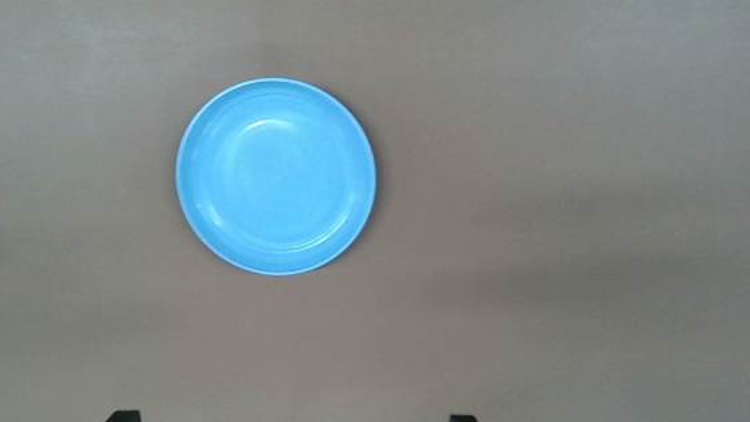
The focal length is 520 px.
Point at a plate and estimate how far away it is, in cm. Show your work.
Pixel: (274, 164)
Edges: (176, 176), (375, 176)
Apparent span = 375 - 176 = 199 px
True span: about 20.1 cm
Depth = focal length * true span / apparent span = 520 * 20.1 / 199 = 52.5 cm
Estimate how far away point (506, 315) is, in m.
0.573
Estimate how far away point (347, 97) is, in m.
0.521
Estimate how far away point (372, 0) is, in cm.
49.7
